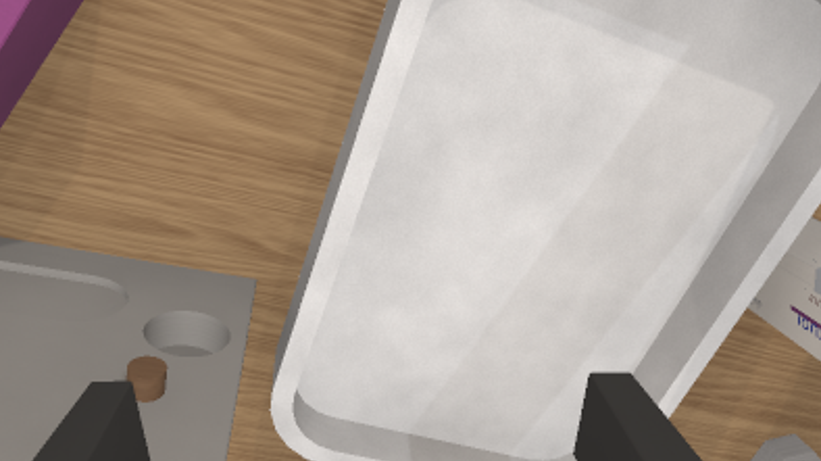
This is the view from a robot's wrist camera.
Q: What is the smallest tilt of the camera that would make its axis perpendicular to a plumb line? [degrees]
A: 66
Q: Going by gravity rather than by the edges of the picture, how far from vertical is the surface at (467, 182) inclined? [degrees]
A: 90
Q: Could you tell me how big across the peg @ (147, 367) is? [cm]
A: 1.0
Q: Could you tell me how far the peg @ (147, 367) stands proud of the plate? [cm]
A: 0.8
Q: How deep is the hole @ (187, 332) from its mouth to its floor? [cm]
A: 1.5
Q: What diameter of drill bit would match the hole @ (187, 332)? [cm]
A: 2.8
